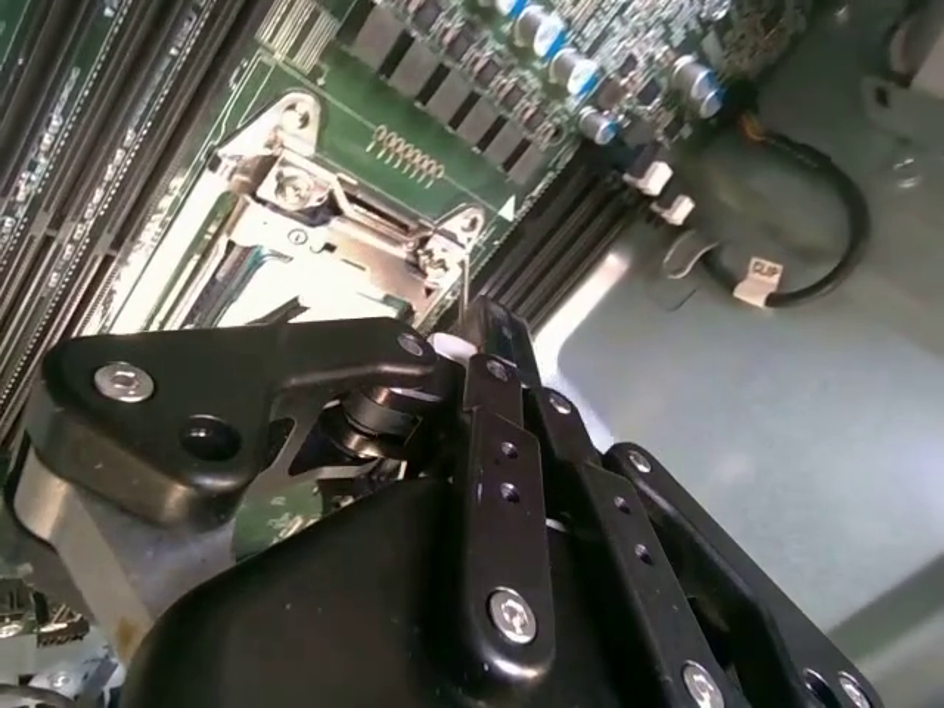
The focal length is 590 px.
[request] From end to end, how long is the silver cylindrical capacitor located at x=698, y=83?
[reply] 0.018 meters
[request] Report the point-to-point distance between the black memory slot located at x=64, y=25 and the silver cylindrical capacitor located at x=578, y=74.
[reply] 0.099 meters
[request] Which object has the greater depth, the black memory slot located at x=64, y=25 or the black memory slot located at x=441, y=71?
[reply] the black memory slot located at x=441, y=71
